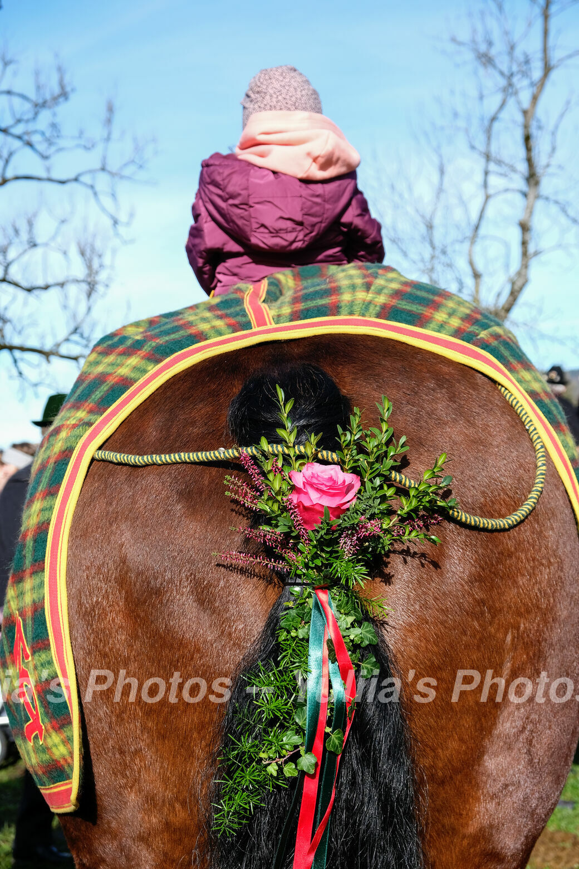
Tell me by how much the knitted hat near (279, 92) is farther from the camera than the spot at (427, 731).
Looks like 0.61 meters.

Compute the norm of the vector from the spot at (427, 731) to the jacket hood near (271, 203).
It comes to 0.94 meters.

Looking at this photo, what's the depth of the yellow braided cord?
That's 1.33 meters.

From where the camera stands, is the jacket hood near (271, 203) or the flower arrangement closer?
That's the flower arrangement.

